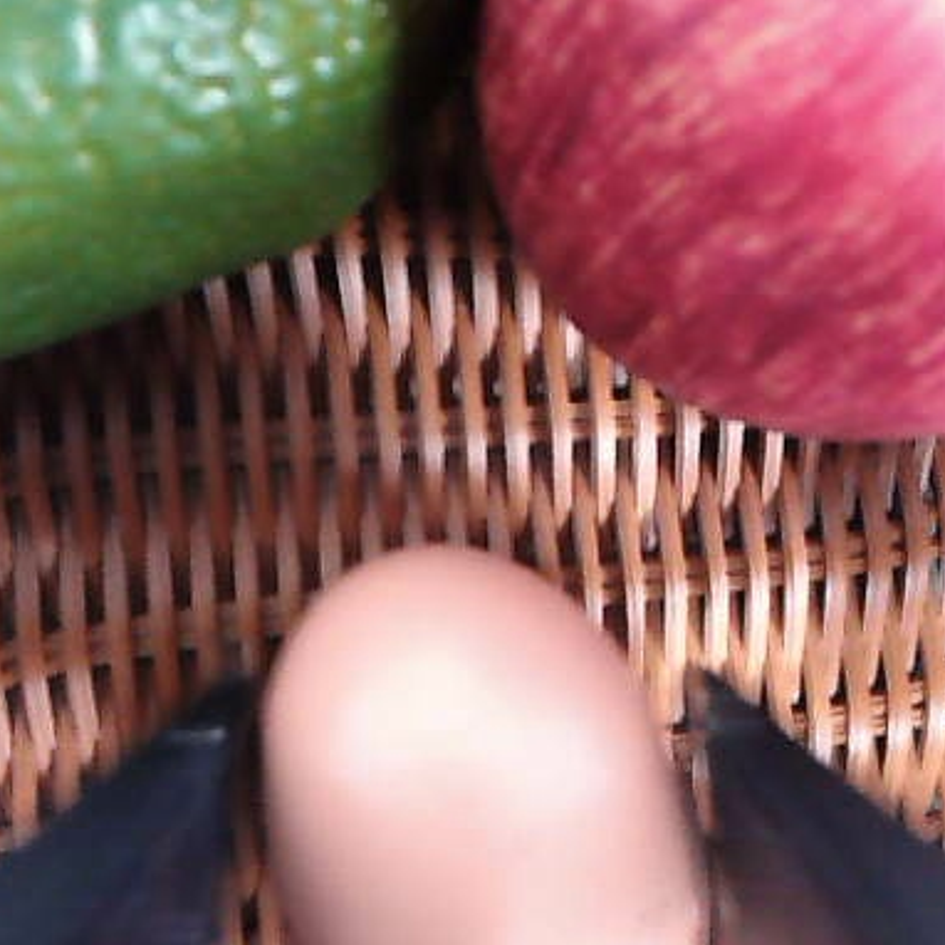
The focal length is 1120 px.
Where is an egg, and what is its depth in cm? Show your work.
Pixel: (483, 834)
Endpoints: (268, 786), (679, 786)
Apparent span = 679 − 268 = 411 px
Real span ≈ 4.1 cm
Depth = focal length × real span / apparent span = 1120 × 4.1 / 411 = 11.2 cm
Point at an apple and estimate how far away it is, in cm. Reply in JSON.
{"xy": [862, 122], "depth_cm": 6.8}
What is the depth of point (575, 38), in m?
0.077
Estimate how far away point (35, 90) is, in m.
0.081
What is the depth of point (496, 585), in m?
0.114
